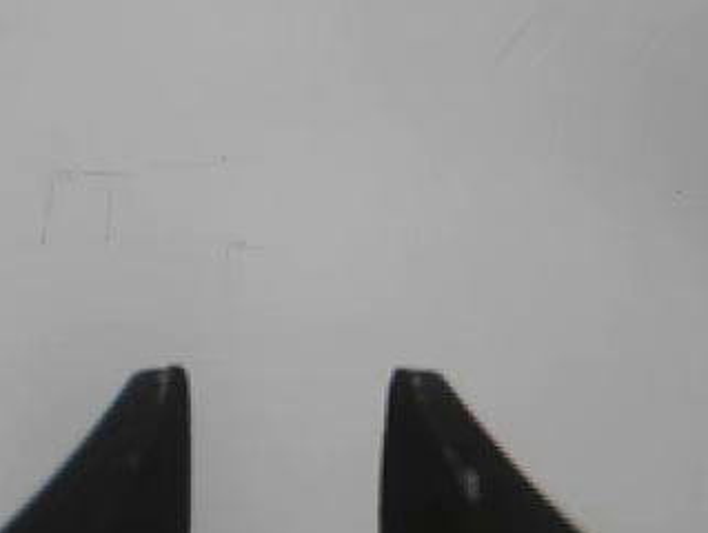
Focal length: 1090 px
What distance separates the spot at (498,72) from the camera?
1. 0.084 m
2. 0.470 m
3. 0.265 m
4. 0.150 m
2.
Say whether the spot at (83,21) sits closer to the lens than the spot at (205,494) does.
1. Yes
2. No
2.
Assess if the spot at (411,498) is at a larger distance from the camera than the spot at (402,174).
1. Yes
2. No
2.
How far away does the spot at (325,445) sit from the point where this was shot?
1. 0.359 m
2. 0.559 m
1.
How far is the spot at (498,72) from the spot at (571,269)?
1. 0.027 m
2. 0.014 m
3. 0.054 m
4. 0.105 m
4.
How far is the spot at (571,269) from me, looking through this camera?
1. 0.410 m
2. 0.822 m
1.
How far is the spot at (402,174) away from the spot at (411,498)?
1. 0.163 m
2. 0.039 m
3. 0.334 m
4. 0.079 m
3.
